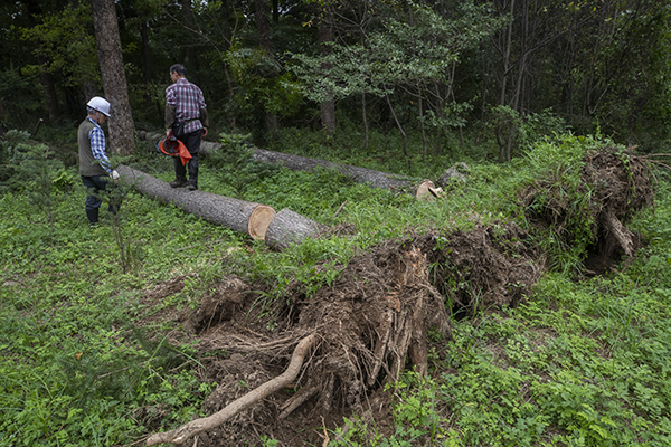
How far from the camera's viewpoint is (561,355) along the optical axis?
331 centimetres

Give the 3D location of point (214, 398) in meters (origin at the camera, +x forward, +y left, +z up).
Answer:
(2.71, 0.84, -1.21)

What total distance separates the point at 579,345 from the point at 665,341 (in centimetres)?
76

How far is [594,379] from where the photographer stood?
305 centimetres

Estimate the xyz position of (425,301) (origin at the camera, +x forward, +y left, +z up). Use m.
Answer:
(3.37, -0.78, -0.67)

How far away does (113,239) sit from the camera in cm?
575

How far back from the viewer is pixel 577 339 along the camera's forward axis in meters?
3.46

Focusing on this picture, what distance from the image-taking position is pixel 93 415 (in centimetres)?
260

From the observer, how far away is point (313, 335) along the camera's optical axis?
2.96 metres

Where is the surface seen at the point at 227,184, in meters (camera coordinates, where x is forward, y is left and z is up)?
(8.43, 2.33, 0.83)

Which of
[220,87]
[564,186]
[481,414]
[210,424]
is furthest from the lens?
[220,87]

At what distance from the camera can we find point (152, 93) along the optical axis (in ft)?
44.2

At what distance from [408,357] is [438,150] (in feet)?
29.3

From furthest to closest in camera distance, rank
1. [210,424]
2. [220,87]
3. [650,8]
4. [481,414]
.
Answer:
[220,87], [650,8], [481,414], [210,424]

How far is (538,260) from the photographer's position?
15.8ft

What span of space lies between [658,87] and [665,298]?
329 inches

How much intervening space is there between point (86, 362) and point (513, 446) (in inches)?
118

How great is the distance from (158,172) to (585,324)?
9.74m

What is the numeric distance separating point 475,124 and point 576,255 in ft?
35.4

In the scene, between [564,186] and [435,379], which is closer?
[435,379]

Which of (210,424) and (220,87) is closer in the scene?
(210,424)

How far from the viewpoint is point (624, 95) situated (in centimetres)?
1054

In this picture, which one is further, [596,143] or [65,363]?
[596,143]
